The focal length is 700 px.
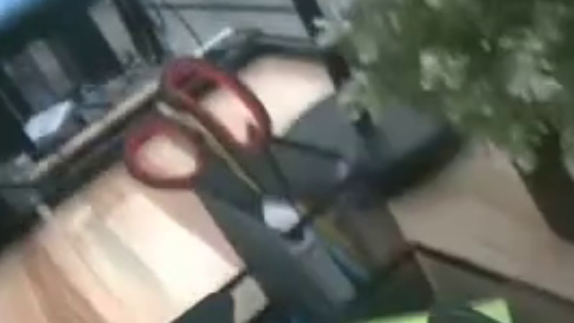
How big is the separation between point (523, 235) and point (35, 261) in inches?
18.20

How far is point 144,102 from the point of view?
0.853m

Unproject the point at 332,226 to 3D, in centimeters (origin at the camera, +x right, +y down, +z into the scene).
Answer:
(2.3, 3.4, 36.1)

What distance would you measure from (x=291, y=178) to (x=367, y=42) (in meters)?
0.098

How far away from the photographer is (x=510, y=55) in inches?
10.29

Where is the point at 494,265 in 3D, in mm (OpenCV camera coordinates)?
(113, 57, 384)

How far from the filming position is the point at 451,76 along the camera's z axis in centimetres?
27.1

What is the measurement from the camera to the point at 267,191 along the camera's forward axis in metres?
0.381

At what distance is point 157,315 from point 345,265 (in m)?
0.189

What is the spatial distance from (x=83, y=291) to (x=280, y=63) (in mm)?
344

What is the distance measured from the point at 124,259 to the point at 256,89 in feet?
0.847

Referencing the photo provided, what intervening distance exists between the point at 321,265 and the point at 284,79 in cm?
41.3

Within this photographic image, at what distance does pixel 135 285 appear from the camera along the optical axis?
542mm

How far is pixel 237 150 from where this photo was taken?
15.93 inches

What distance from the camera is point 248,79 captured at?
79.7cm

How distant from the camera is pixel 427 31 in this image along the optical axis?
11.42 inches

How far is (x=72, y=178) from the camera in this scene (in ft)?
2.528

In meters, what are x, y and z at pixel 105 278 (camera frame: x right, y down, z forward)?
(-0.151, 0.097, 0.573)
